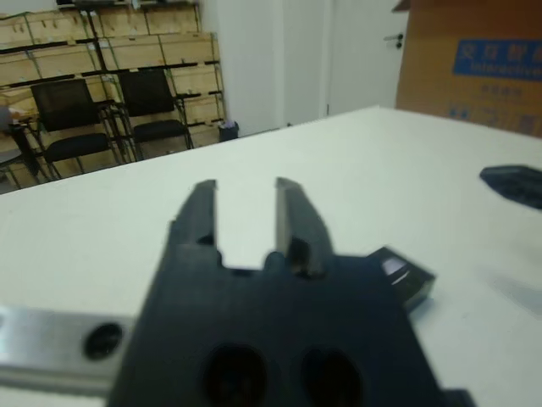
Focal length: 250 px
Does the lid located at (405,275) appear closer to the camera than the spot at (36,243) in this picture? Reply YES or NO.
YES.
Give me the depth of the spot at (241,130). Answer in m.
3.104 meters.
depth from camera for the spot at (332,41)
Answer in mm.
2363 millimeters.
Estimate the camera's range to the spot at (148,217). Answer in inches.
15.7 inches.
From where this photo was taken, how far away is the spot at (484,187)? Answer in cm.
41.8 centimeters.
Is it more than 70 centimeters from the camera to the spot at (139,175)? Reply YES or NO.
NO.
